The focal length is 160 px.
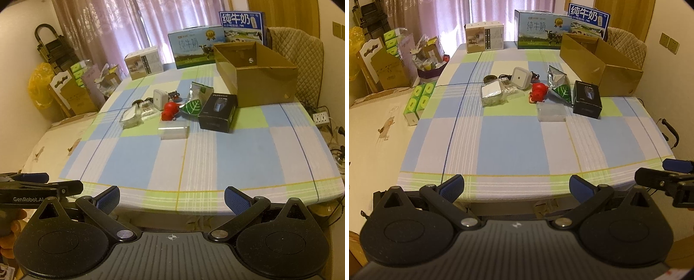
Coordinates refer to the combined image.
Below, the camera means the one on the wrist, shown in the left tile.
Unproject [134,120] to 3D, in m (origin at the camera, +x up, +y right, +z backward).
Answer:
(0.091, -0.121, -0.500)

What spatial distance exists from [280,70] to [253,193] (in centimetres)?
35.0

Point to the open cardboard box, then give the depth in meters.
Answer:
[256,76], 0.368 meters

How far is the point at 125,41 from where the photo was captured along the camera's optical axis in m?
1.46

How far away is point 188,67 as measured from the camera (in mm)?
754

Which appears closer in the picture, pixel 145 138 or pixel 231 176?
pixel 231 176

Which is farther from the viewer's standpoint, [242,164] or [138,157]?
[138,157]

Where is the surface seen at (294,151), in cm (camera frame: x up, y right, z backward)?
(-0.6, 28.7, -29.9)

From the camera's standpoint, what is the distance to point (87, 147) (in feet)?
1.65

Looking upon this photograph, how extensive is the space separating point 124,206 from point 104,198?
0.825ft

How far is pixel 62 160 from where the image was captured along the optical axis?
973 mm

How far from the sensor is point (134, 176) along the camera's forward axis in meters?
0.37

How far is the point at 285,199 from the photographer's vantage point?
9.45 inches

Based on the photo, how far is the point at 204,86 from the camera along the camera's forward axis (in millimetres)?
536

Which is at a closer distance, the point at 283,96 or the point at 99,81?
the point at 283,96

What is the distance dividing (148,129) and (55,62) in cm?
179.9

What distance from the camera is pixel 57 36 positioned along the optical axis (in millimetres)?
1289

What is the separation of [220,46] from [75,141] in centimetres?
114.3
